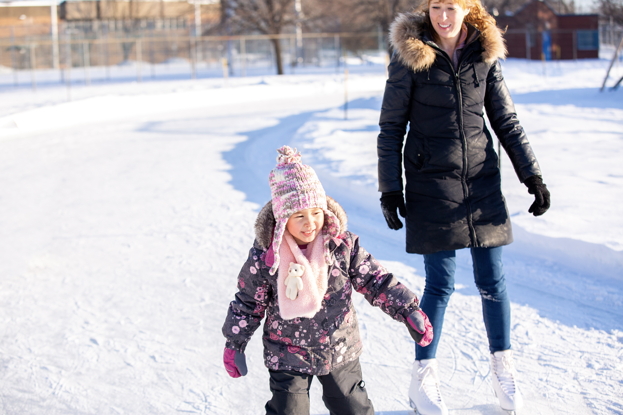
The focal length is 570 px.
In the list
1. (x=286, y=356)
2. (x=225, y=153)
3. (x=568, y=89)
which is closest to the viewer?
(x=286, y=356)

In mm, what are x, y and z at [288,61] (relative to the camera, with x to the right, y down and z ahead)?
(-1152, -7188, 28219)

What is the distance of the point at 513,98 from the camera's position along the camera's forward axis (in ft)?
46.0

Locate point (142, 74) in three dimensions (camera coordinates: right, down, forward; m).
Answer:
(-8.15, -6.42, 27.66)

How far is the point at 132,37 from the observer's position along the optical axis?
3183 cm

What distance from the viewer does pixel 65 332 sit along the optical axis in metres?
3.08

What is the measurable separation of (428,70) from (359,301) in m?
1.60

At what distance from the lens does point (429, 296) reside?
2.23 m

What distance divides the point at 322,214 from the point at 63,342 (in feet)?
6.09

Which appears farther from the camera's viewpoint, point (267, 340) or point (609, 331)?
point (609, 331)

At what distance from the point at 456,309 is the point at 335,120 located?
7.70 meters

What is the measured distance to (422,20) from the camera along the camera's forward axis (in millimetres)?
2188

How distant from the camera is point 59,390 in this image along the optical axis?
251 centimetres

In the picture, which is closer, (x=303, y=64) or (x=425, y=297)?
(x=425, y=297)

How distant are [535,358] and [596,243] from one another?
1326 millimetres

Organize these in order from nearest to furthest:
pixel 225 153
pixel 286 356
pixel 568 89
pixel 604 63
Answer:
1. pixel 286 356
2. pixel 225 153
3. pixel 568 89
4. pixel 604 63

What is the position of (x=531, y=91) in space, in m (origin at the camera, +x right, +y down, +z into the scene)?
(5.73, -3.03, 14.97)

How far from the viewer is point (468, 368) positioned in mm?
2539

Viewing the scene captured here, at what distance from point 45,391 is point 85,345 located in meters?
0.43

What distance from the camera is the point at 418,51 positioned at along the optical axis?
80.9 inches

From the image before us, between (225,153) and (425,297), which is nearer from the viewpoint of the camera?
(425,297)

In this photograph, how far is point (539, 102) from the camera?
1194cm

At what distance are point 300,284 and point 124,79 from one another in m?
25.5
